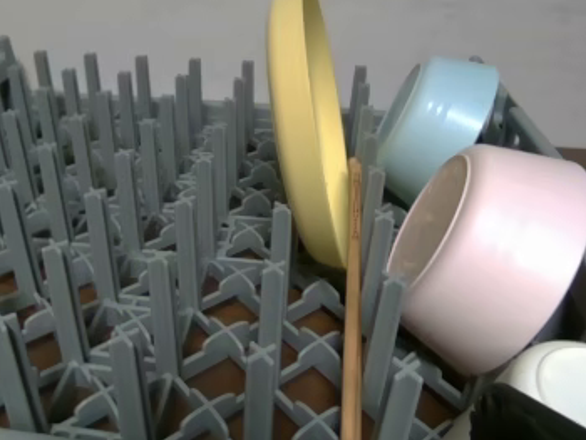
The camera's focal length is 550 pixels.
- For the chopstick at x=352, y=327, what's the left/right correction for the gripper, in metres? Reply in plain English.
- The TCP must translate sideways to align with the chopstick at x=352, y=327, by 0.062 m to the right.
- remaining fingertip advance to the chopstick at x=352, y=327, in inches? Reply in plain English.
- In the gripper's forward direction, the gap from the tips to the chopstick at x=352, y=327 measures 6.1 in.
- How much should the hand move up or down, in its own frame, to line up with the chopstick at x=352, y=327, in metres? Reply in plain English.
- The up/down offset of the chopstick at x=352, y=327 from the tool axis, in the gripper frame, is 0.101 m down.
